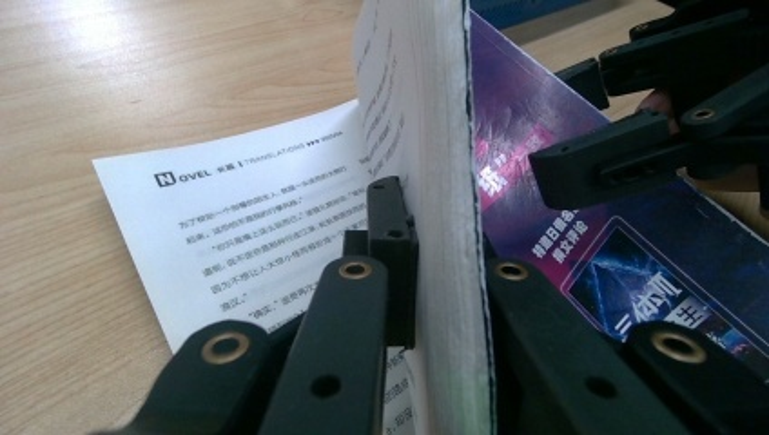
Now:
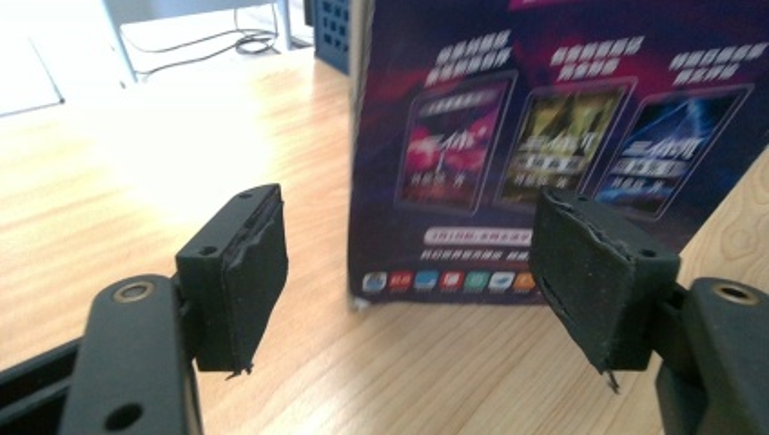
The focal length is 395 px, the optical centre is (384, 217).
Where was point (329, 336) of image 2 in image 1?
hidden
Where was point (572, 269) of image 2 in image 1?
on the gripper
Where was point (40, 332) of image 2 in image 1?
out of view
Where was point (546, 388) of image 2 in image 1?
hidden
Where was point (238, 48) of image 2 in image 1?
out of view
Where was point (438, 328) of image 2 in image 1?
hidden
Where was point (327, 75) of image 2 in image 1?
out of view
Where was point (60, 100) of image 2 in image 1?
out of view
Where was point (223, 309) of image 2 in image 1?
on the gripper
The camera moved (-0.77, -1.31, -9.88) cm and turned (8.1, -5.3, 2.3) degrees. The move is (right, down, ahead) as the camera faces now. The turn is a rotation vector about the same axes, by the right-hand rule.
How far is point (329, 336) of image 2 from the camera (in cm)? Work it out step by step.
In image 1: hidden, so can't triangulate
Depth by eye ≈ 21.8 cm
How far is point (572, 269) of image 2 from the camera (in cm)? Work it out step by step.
In image 1: it moves with the camera, so can't triangulate
Depth by eye ≈ 8.7 cm
